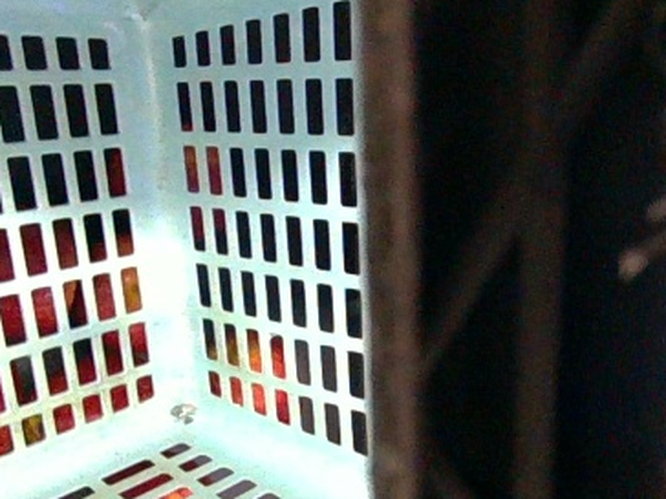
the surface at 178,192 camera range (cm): 34.3
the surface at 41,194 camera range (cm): 31.1
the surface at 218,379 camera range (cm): 35.7
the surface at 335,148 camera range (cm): 27.8
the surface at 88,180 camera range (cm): 32.4
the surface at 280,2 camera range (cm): 27.7
